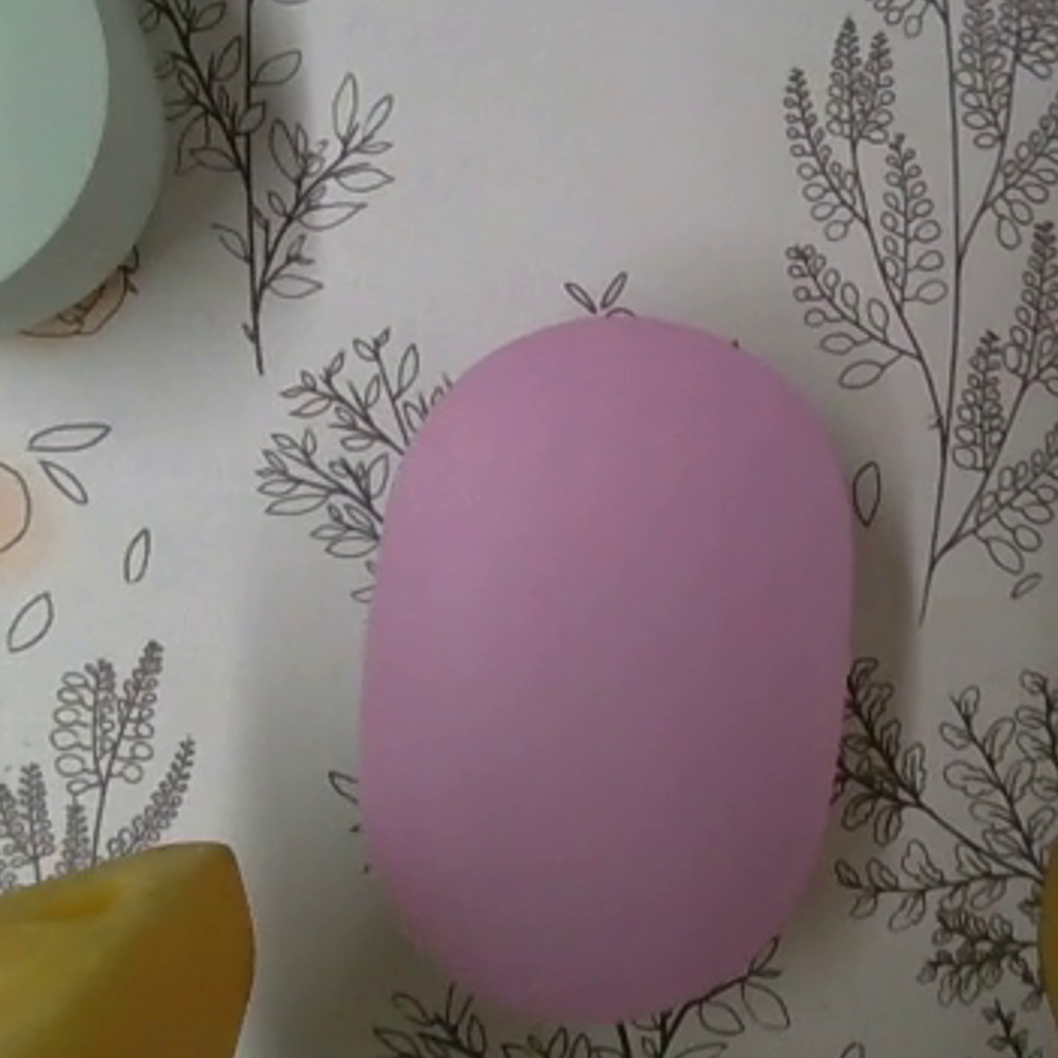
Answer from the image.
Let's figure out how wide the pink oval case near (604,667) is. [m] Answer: 0.042 metres
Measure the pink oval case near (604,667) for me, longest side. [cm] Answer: 6.2 centimetres
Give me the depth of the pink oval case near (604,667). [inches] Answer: 3.8 inches
